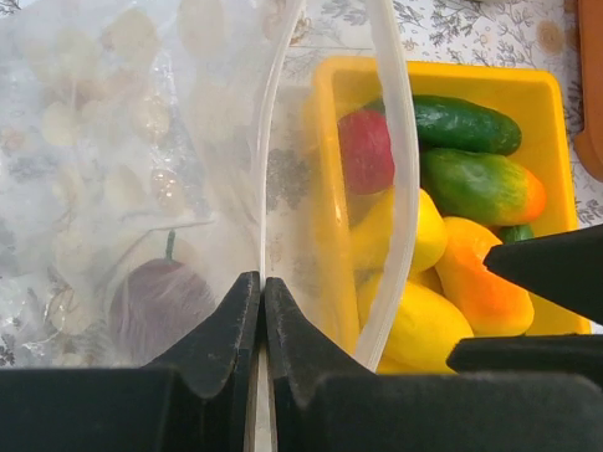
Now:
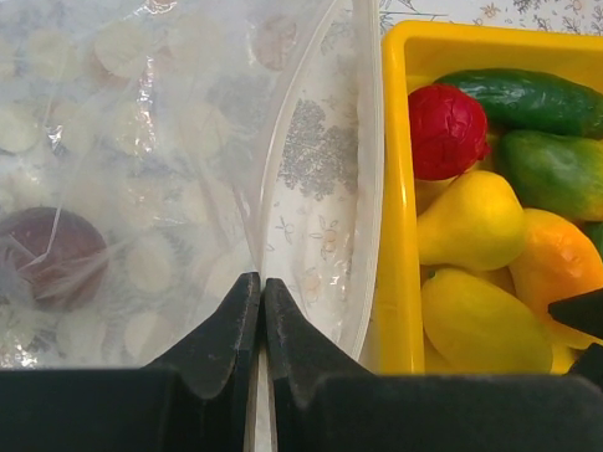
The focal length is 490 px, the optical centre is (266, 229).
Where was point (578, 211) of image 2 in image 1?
[492, 217]
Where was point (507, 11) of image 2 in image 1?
[424, 45]
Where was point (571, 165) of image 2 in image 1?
[481, 178]
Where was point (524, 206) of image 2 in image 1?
[443, 215]
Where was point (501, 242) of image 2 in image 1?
[423, 246]
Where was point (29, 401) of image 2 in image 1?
on the gripper
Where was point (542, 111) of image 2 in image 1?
[456, 131]
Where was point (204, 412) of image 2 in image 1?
on the gripper
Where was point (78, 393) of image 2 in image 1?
on the gripper
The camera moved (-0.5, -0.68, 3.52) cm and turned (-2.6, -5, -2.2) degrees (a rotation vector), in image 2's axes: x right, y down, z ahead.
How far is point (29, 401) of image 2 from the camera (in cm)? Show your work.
In image 1: it moves with the camera, so can't triangulate
Depth by eye ≈ 3.2 cm
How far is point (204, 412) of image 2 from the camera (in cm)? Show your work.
In image 1: it moves with the camera, so can't triangulate
Depth by eye ≈ 4.3 cm
